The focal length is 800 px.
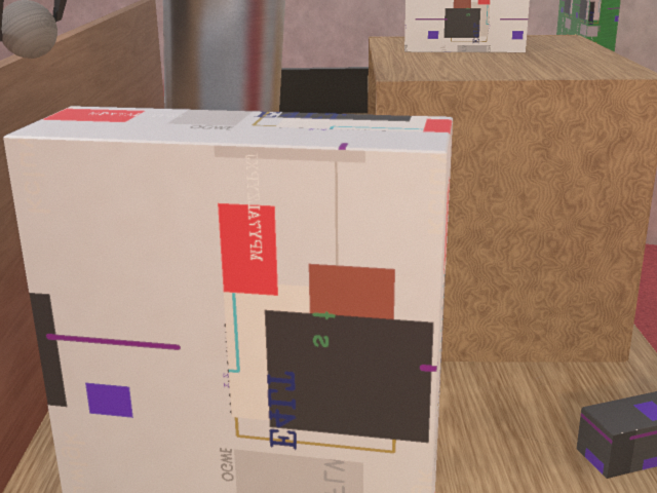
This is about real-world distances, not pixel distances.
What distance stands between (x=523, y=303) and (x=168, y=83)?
0.437 meters

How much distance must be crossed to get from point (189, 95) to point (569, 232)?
42.0 centimetres

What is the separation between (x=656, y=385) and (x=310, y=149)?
0.558 metres

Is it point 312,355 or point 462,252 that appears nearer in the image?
point 312,355

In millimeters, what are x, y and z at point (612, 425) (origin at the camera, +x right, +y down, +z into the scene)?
(218, 138, 618)

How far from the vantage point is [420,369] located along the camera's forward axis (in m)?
0.344

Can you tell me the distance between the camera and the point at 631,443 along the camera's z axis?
24.31 inches

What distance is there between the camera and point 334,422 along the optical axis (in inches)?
14.25

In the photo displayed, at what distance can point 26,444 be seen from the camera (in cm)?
96.2

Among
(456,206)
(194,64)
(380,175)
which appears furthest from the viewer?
(456,206)

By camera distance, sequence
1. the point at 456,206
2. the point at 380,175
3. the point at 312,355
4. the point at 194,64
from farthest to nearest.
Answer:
1. the point at 456,206
2. the point at 194,64
3. the point at 312,355
4. the point at 380,175

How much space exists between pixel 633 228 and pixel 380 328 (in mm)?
475

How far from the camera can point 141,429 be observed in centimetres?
38.4

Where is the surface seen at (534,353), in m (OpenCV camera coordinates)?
(0.202, 0.105, 0.787)

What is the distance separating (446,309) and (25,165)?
1.647 ft

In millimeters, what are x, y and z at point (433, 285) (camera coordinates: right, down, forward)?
(43, 16, 328)

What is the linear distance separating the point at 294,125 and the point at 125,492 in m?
0.202

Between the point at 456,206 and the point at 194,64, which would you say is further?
the point at 456,206

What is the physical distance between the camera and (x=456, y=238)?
0.744m

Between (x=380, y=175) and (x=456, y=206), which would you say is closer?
(x=380, y=175)

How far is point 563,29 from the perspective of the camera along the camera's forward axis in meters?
2.658

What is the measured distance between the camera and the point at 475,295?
2.509ft

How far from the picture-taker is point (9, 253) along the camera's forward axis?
920mm
